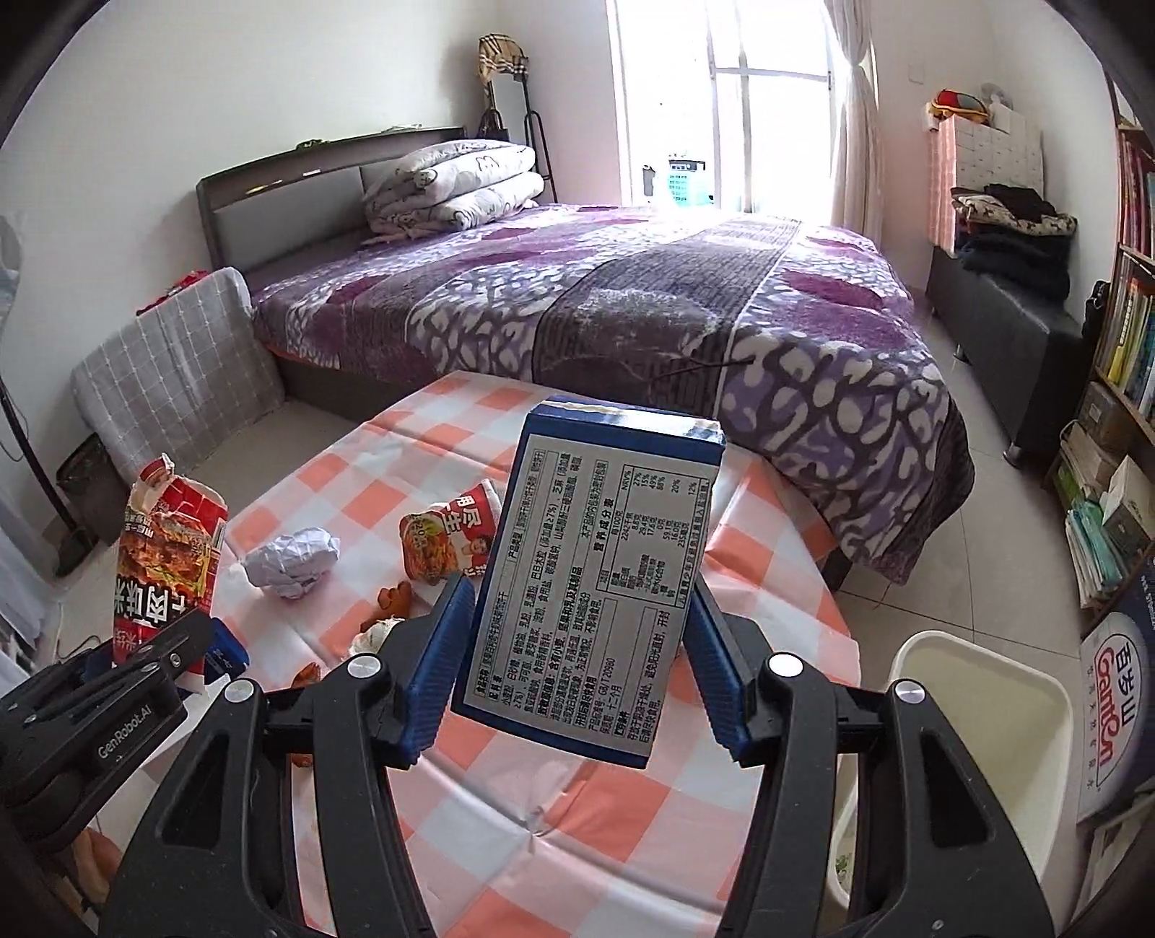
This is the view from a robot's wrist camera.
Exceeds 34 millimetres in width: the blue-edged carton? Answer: Yes
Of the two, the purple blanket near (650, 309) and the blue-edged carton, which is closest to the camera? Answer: The blue-edged carton
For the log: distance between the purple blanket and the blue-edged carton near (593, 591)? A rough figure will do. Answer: 507 millimetres
